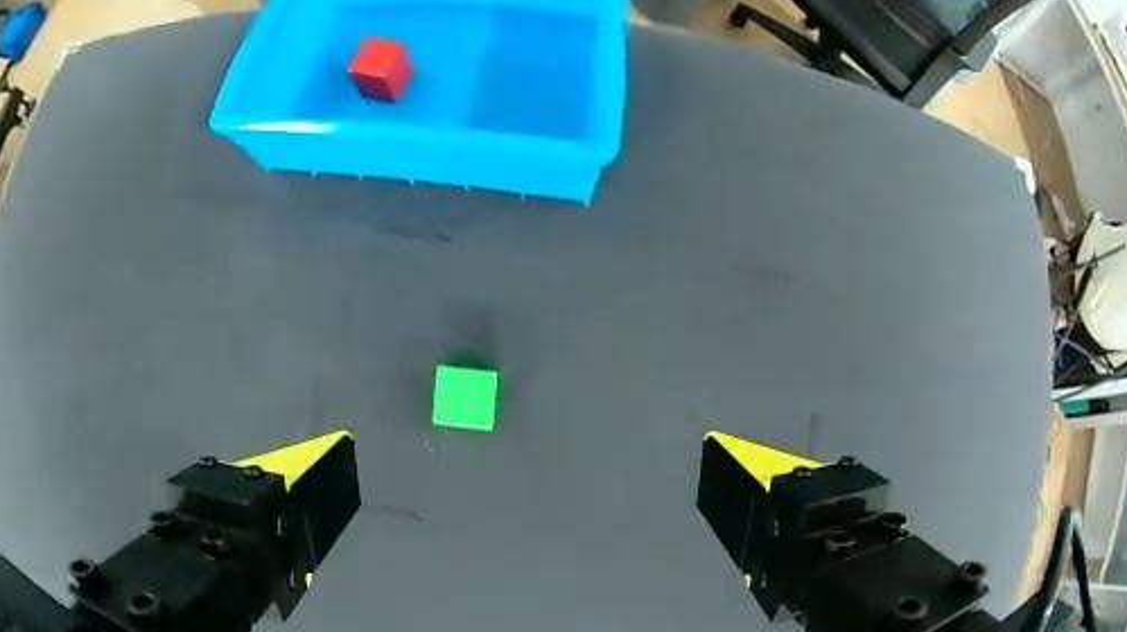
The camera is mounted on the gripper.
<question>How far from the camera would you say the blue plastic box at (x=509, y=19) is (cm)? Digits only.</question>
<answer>30.8</answer>
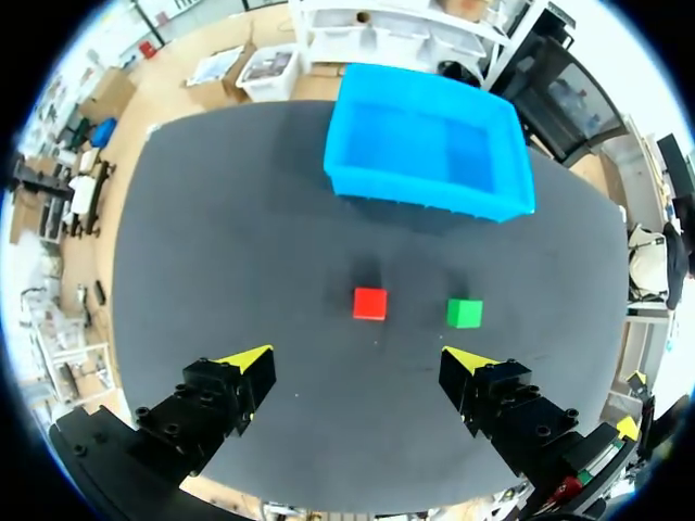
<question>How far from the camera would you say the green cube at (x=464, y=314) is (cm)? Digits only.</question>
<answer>22.4</answer>
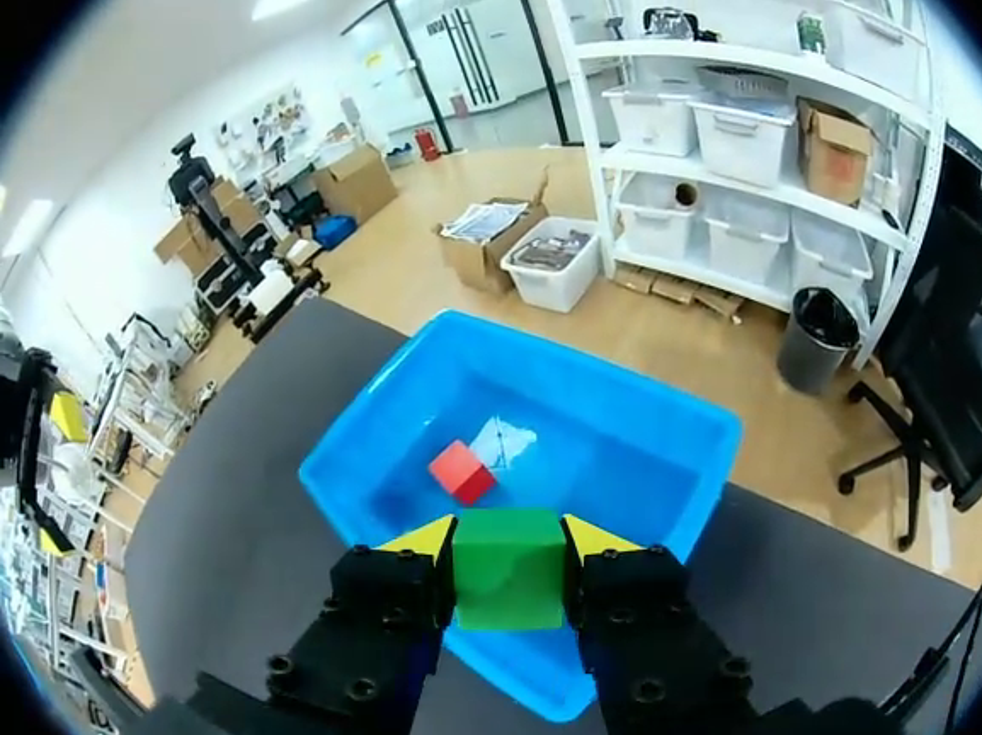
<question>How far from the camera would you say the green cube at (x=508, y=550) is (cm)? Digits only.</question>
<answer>9.5</answer>
